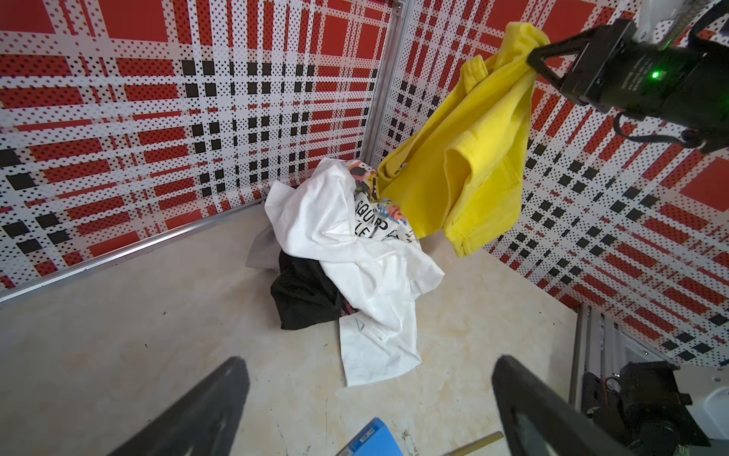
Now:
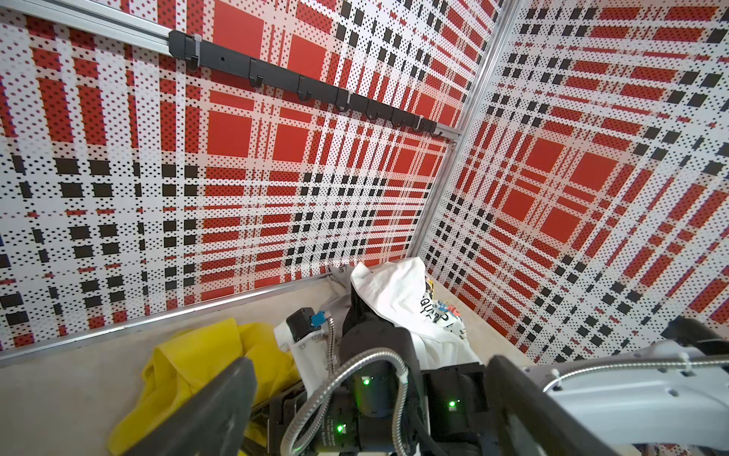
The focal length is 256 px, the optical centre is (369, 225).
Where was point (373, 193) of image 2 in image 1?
[299, 87]
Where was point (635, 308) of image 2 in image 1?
[590, 185]
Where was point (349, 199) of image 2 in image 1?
[268, 99]
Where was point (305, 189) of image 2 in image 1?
[193, 88]
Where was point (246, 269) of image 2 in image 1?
[147, 208]
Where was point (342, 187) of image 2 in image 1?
[251, 81]
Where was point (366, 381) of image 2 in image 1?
moved
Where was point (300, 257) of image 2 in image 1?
[221, 183]
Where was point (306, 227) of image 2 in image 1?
[216, 143]
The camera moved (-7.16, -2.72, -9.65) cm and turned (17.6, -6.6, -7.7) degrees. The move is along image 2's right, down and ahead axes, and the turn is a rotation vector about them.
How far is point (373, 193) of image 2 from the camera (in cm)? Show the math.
Same point in image 1: (299, 87)
Lens distortion: small, but non-square pixels can throw off triangulation
Depth ~ 76.5 cm
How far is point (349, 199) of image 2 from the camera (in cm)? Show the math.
Same point in image 1: (268, 99)
Lens distortion: small, but non-square pixels can throw off triangulation
Depth ~ 72.2 cm
